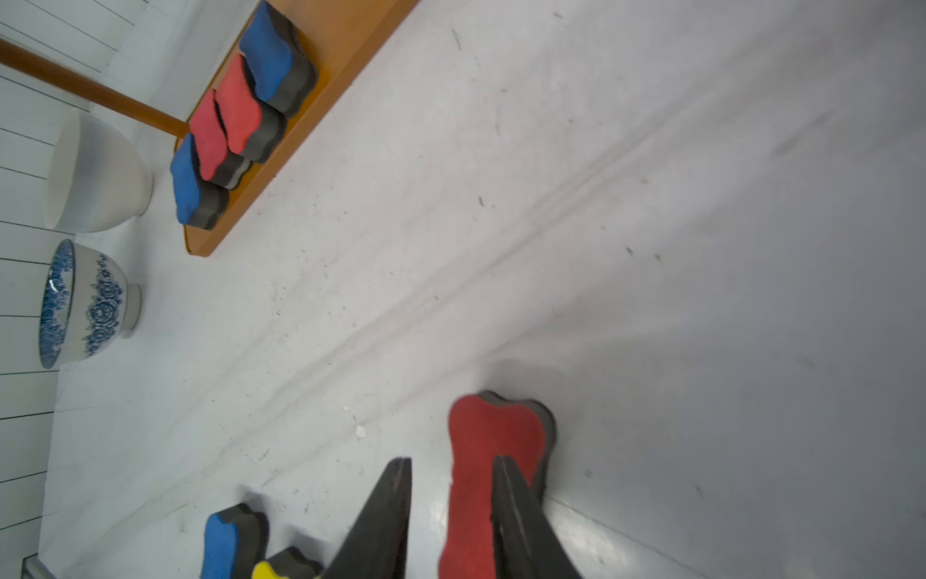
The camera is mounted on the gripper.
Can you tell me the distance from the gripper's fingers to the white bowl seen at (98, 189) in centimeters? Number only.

44.2

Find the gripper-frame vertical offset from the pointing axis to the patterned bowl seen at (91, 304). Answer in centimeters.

down: 5.8

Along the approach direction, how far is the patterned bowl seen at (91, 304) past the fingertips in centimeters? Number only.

19.9

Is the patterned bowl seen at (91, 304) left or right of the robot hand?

left

